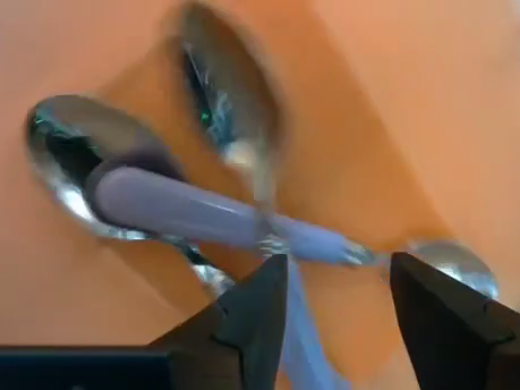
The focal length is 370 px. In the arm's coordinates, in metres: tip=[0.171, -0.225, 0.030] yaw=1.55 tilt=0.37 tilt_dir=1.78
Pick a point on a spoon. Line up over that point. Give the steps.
Spoon: pixel (236, 101)
Spot straight below the gripper: (317, 246)
Gap right in the picture ≈ -0.024 m
Gap up in the picture ≈ 0.050 m
Picture right, in the arm's axes = (cos(yaw), sin(yaw)) = (cos(1.55), sin(1.55)) = (0.021, 1.000)
Picture up, in the arm's axes = (-sin(yaw), cos(yaw)) = (-1.000, 0.021)
Move = gap right × picture right + gap up × picture up = -0.024 × (0.021, 1.000) + 0.050 × (-1.000, 0.021) = (-0.051, -0.023) m
New position = tip + move = (0.171, -0.225) + (-0.051, -0.023) = (0.120, -0.248) m
Distance to move = √((-0.051)² + (-0.023)²) = 0.056 m
Lined up already (within 0.02 m)? 0.056 ≥ 0.02, so no
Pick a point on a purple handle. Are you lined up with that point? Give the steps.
Purple handle: pixel (145, 202)
Spot straight below the gripper: (317, 246)
Gap right in the picture ≈ -0.053 m
Gap up in the picture ≈ 0.022 m
Picture right, in the arm's axes = (cos(yaw), sin(yaw)) = (cos(1.55), sin(1.55)) = (0.021, 1.000)
Picture up, in the arm's axes = (-sin(yaw), cos(yaw)) = (-1.000, 0.021)
Move = gap right × picture right + gap up × picture up = -0.053 × (0.021, 1.000) + 0.022 × (-1.000, 0.021) = (-0.023, -0.053) m
New position = tip + move = (0.171, -0.225) + (-0.023, -0.053) = (0.148, -0.278) m
Distance to move = √((-0.023)² + (-0.053)²) = 0.058 m
Lined up (within 0.02 m)? 0.058 ≥ 0.02, so no
